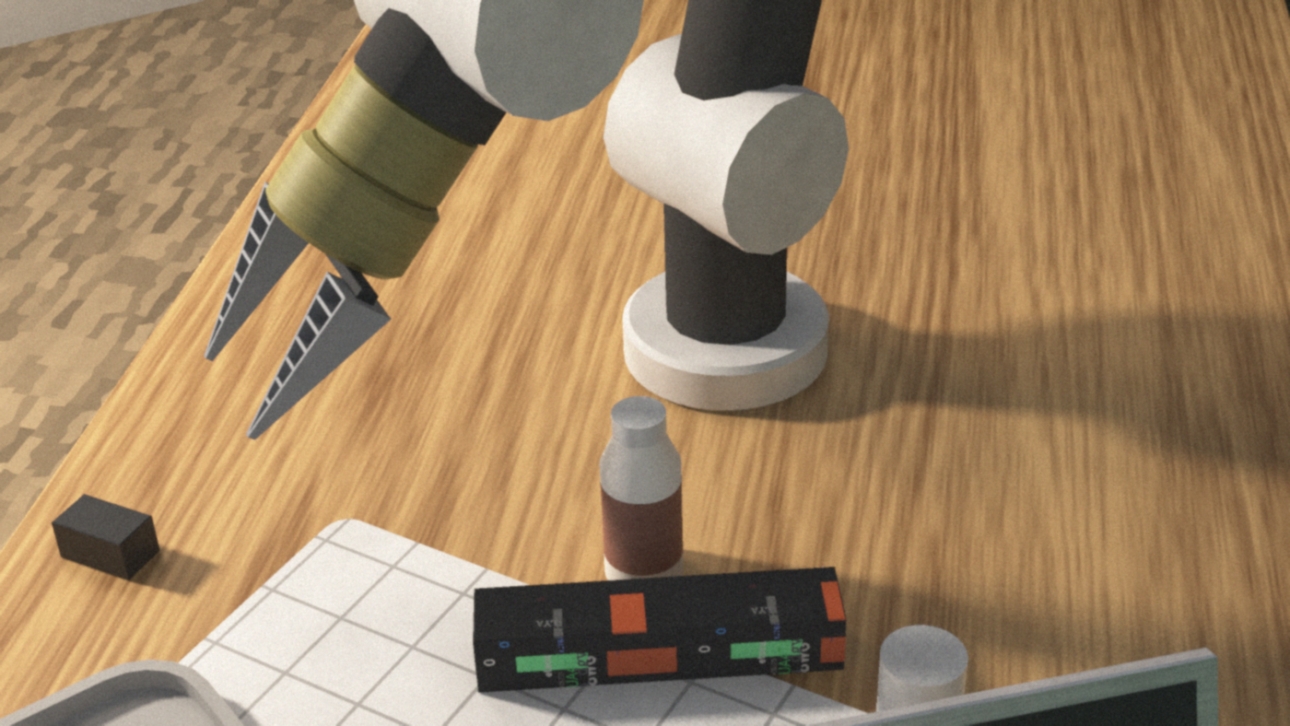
The camera is separated from the box at (658, 629) by 959 mm.
The distance between the lens and the bottle at (641, 494) is 998 mm.
The block at (106, 536) lies at roughly 1052 mm from the camera.
Given pixel (847, 193) and pixel (653, 558), the farther one from the lens is pixel (847, 193).
Of pixel (547, 310) and pixel (746, 668), the camera is closer to pixel (746, 668).
